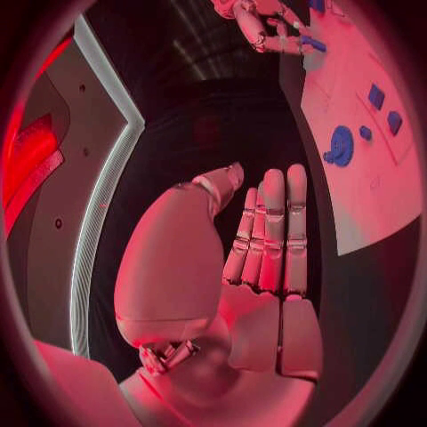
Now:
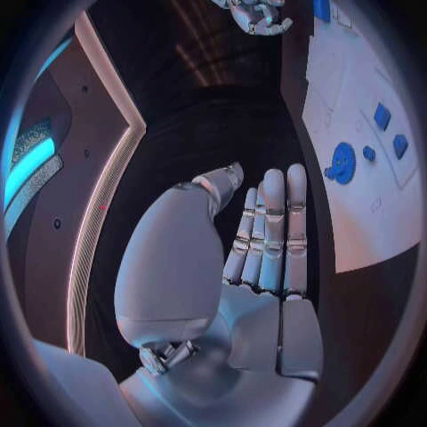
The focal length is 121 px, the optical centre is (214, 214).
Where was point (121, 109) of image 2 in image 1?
[119, 107]
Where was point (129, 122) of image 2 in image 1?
[127, 119]
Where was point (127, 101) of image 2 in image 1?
[125, 99]
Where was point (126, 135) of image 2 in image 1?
[125, 132]
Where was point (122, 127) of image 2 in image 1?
[120, 124]
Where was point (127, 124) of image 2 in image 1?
[126, 121]
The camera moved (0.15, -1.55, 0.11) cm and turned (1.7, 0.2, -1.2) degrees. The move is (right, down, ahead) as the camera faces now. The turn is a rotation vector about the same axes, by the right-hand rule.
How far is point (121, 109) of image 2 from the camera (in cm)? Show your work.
In image 1: (119, 107)
Lens distortion: too large to triangulate
Depth ≈ 118.0 cm
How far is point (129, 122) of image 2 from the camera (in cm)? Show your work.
In image 1: (127, 119)
Lens distortion: too large to triangulate
Depth ≈ 128.9 cm
